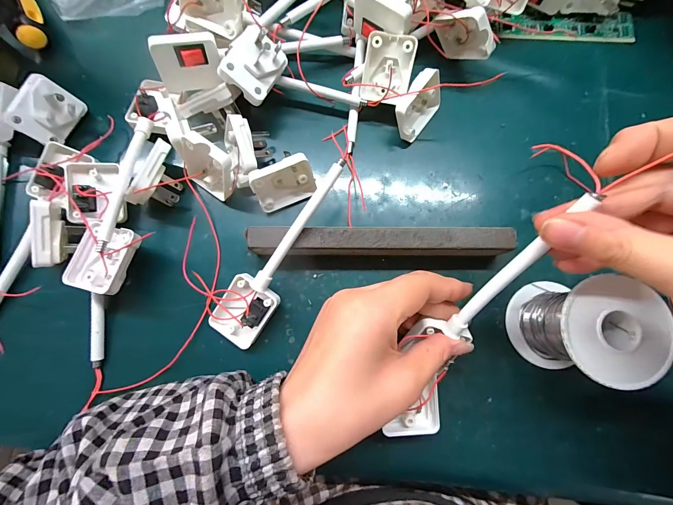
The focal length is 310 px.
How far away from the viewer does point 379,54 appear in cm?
25.1

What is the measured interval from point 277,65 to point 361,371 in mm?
232

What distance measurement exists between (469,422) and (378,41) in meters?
0.30

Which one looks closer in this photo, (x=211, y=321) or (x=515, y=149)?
(x=211, y=321)

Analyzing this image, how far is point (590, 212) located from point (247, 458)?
0.20 metres

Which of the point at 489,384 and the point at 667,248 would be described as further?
the point at 489,384

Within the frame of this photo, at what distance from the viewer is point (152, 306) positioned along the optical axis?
0.924 ft

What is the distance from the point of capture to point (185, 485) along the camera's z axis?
0.15 meters

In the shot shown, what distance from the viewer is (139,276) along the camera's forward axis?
0.877 ft

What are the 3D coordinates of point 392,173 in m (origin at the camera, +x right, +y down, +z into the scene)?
(0.048, -0.069, 0.270)

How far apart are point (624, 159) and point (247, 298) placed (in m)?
0.23

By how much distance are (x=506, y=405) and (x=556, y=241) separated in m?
0.15

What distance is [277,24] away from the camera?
0.26 metres

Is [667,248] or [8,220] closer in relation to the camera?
[667,248]

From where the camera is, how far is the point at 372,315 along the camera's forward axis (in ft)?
0.53

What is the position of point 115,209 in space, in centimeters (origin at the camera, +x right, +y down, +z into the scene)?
(-16.1, -3.1, 22.8)

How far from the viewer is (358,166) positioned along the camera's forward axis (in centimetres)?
26.9

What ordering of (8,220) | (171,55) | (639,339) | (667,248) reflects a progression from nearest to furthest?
(667,248) < (639,339) < (171,55) < (8,220)

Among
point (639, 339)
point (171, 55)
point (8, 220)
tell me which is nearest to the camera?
point (639, 339)

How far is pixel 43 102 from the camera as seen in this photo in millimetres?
247

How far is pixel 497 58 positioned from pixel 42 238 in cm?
40.1

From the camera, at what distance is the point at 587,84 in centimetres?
28.4

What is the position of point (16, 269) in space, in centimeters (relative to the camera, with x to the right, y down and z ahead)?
(-25.3, 1.4, 24.7)
